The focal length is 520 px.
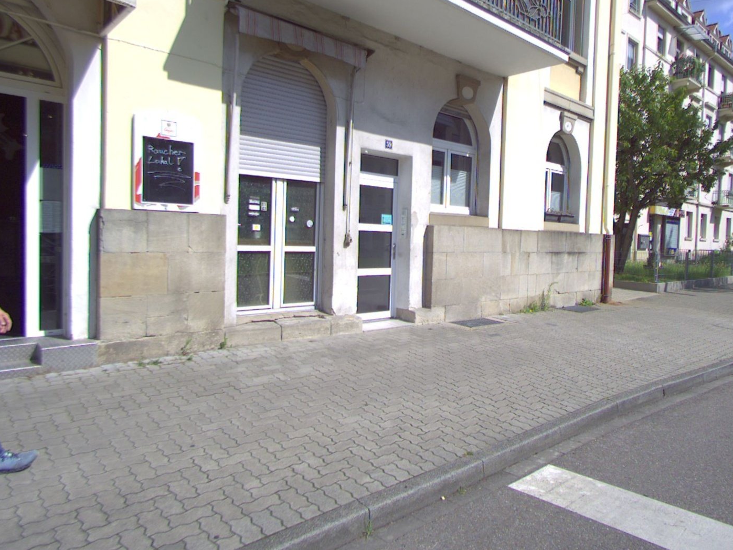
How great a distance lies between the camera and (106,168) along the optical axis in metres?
5.21

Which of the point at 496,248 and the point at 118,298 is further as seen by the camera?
the point at 496,248

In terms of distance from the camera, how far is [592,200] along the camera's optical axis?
11311 millimetres

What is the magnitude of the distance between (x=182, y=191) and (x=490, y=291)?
5421mm

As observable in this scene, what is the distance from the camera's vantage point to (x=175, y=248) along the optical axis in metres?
5.57

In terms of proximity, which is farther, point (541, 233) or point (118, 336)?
point (541, 233)

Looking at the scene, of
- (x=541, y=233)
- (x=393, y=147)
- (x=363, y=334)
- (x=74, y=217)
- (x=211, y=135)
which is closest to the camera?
(x=74, y=217)

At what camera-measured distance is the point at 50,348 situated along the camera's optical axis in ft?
16.1

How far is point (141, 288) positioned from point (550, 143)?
9262 millimetres

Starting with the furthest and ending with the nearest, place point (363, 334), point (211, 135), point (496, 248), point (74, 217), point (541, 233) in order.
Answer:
point (541, 233), point (496, 248), point (363, 334), point (211, 135), point (74, 217)

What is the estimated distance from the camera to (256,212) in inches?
259

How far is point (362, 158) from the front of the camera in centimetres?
754

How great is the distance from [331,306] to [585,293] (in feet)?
21.7

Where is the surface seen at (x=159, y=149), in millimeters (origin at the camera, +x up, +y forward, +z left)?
(1225, 5401, 2089)

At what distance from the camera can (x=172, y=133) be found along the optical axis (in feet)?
18.1

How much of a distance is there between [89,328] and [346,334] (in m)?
2.94

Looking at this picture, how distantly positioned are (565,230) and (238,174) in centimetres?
705

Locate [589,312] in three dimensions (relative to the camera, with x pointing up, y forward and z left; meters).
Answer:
(-0.70, 9.80, -4.31)

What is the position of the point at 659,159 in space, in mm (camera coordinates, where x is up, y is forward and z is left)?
(3212, 14466, -8531)

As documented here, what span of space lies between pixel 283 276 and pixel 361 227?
4.73 feet

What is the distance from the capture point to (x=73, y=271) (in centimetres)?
516

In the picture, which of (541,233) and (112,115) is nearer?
(112,115)

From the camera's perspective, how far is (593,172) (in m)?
11.2
